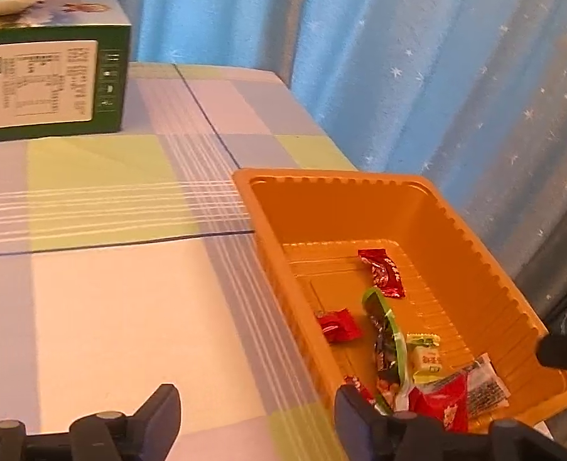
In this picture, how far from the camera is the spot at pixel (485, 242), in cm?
about 113.6 centimeters
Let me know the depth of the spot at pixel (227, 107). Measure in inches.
about 24.3 inches
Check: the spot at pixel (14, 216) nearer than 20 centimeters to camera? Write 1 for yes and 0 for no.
0
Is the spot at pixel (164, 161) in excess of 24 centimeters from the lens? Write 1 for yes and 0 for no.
1
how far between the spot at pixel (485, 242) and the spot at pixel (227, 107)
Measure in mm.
about 811 millimeters
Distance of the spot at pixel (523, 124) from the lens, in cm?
about 94.2 centimeters
